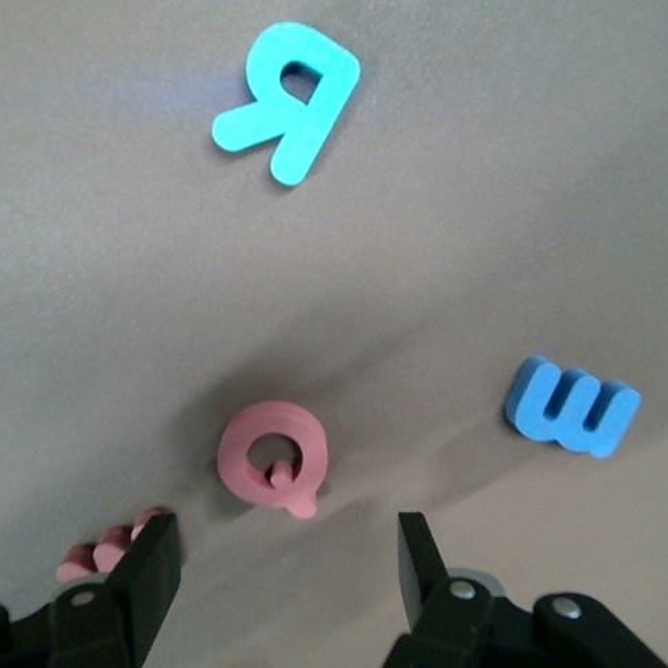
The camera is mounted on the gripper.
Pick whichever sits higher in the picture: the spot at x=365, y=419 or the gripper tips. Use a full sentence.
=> The spot at x=365, y=419 is higher in the picture.
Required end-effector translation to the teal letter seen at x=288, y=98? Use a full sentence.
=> The teal letter seen at x=288, y=98 is 2 millimetres to the right, 120 millimetres up and 21 millimetres back.
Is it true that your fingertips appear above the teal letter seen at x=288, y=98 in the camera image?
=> No.
